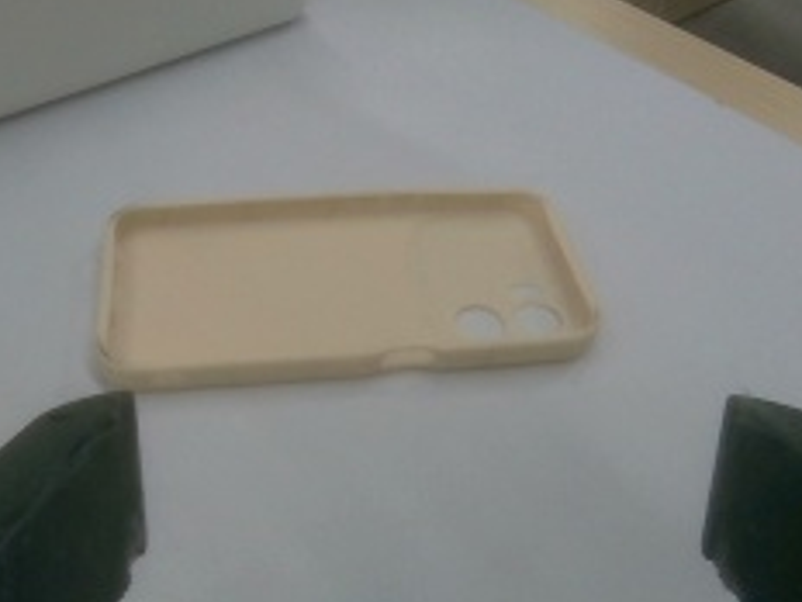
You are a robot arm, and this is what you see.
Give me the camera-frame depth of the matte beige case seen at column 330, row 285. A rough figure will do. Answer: 0.27 m
